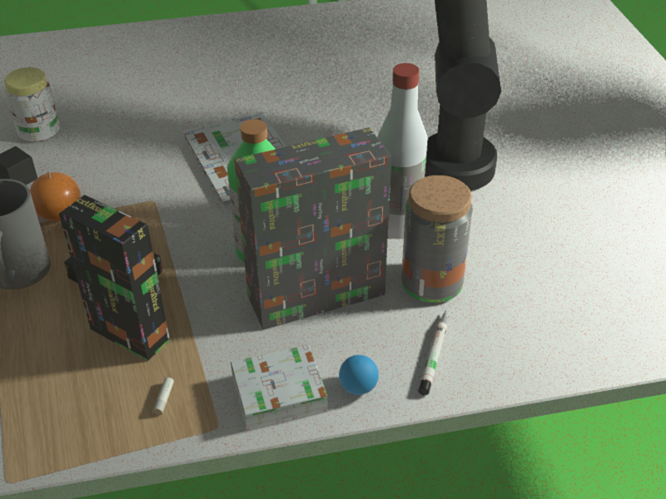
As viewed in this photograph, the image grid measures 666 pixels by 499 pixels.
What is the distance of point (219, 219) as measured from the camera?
3.922 feet

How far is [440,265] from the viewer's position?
103.0 cm

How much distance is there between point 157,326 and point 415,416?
0.982 ft

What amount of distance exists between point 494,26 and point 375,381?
33.26 inches

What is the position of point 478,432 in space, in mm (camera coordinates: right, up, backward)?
(288, -364, -1795)

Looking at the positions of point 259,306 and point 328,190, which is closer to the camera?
point 328,190

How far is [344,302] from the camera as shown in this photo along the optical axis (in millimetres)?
1069

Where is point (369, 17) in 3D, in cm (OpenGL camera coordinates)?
(6.4, 40.9, -160.0)

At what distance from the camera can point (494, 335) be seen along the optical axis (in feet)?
3.410

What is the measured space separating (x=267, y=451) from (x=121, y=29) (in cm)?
92.4

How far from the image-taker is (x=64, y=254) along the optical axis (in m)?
1.146

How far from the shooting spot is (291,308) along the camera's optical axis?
1.042 meters

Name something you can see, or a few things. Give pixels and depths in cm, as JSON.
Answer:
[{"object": "box", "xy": [279, 387], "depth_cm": 95.1}, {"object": "ball", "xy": [359, 374], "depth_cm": 94.9}]

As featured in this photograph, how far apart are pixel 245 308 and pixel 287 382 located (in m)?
0.150

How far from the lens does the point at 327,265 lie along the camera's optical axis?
1019mm

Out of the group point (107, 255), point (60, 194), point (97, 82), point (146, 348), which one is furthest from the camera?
point (97, 82)

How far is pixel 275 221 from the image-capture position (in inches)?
37.31

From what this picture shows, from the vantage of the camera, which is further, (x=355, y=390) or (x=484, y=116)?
(x=484, y=116)
